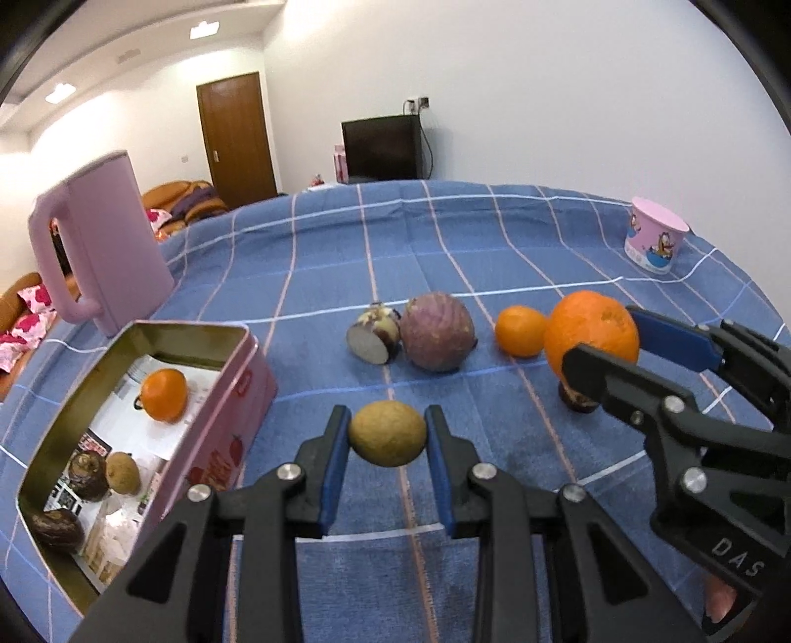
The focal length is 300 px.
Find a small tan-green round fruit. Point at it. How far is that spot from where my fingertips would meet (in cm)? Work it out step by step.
Where the fingertips would meet: pixel (386, 417), depth ~ 13.1 cm
Small tan-green round fruit: pixel (385, 432), depth ~ 10.2 cm
Ahead = object depth - fingertip depth = 10.2 - 13.1 = -2.9 cm
Right of the fingertips ~ 0.0 cm
Down from the fingertips ~ -0.2 cm
Straight-line distance = sqrt(ahead**2 + right**2 + down**2) = sqrt((-2.9)**2 + 0.0**2 + (-0.2)**2) = 2.9 cm
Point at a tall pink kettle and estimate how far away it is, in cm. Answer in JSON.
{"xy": [141, 284], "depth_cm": 28.0}
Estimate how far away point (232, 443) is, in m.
0.142
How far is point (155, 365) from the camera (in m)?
0.212
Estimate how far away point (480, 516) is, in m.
0.065
